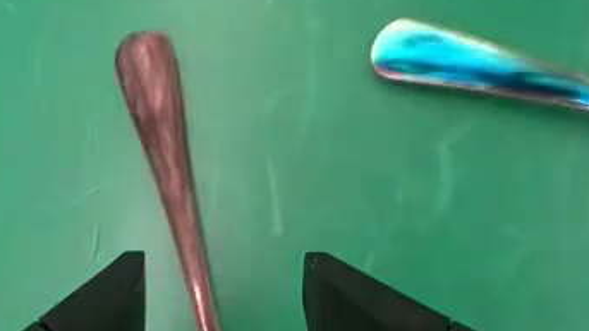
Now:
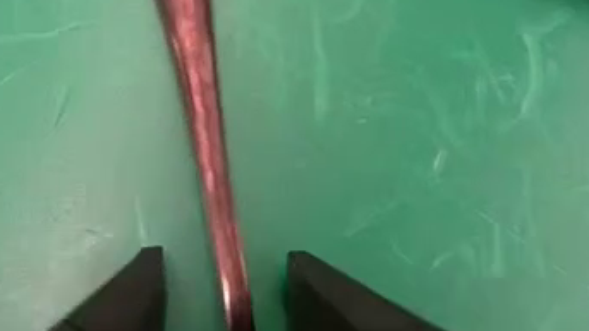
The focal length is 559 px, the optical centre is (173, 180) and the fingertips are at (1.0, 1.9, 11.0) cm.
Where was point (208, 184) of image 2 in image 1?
[197, 297]
